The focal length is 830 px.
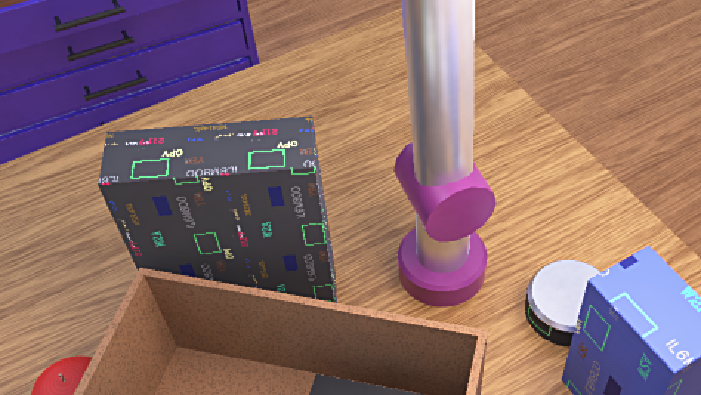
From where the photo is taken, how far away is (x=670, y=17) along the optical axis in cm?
215.1

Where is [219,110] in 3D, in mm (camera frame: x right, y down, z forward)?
(-155, -104, 1027)

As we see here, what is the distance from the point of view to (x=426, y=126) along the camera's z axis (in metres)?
0.658

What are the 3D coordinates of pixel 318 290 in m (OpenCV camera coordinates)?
(-0.030, 0.087, 0.782)

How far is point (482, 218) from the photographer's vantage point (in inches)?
29.06

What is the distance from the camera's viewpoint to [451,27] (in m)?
0.582

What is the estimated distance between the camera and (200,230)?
70.7 centimetres

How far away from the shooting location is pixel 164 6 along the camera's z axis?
1.665 m

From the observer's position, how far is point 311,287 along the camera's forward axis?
778 mm

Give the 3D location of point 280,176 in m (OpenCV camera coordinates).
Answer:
(-0.054, -0.016, 0.663)

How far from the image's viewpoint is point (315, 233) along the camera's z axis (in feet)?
2.355

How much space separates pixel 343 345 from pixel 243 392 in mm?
115

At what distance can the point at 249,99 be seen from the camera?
1036 mm
